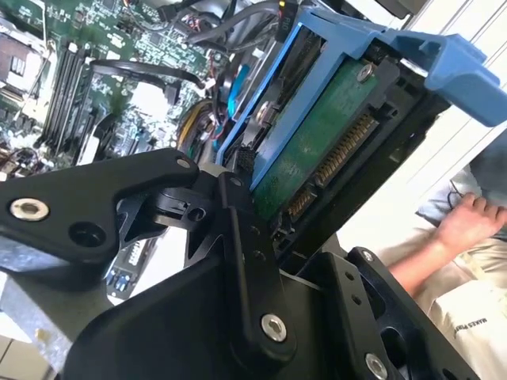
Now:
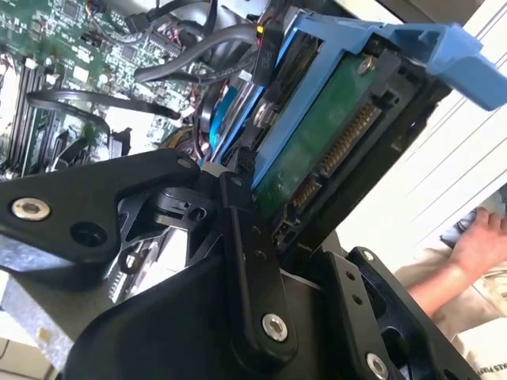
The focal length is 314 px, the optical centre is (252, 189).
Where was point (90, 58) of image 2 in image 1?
[122, 43]
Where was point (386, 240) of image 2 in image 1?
[375, 211]
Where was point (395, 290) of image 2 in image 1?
on the gripper
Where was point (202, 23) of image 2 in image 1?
[219, 13]
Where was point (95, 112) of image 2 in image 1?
[123, 91]
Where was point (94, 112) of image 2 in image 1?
[122, 91]
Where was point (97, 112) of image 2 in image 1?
[125, 91]
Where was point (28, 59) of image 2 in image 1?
[71, 44]
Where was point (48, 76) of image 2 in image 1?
[87, 58]
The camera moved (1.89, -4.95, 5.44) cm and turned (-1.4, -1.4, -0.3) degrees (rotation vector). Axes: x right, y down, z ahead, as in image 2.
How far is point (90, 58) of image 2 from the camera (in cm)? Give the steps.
In image 1: (122, 43)
Lens distortion: small
Corrected for the turn = (122, 43) rotated by (1.4, 1.4, 0.3) degrees = (130, 34)
Parallax in x = 130 - 90 = 40 px
Pixels from centre = 130 - 252 = -122 px
Depth = (focal length × move right - pixels from centre × move ahead) / parallax = (314 × 1.89 - (-122) × 5.44) / 40 = (593.46 - (-663.68)) / 40 = 1257.14 / 40 = 31.4 cm
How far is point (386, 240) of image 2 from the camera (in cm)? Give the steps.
In image 1: (375, 211)
Lens distortion: small
Corrected for the turn = (375, 211) rotated by (1.4, 1.4, 0.3) degrees = (384, 204)
Parallax in y = 204 - 240 = -36 px
Pixels from centre = 204 - 189 = 15 px
Depth = (focal length × move down - pixels from centre × move ahead) / parallax = (314 × (-4.95) - 15 × 5.44) / (-36) = (-1554.3 - 81.6) / (-36) = -1635.9 / (-36) = 45.4 cm
